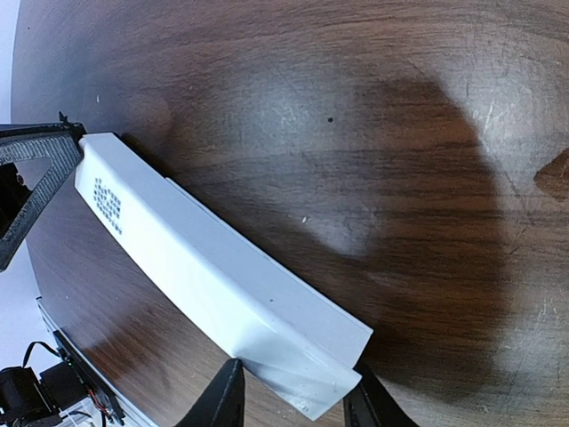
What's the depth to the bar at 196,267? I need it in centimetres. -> 8.8 centimetres
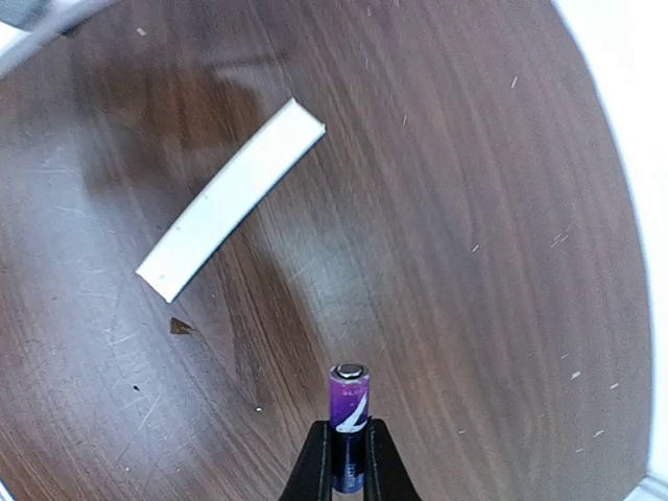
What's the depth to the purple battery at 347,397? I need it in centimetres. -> 8.2 centimetres
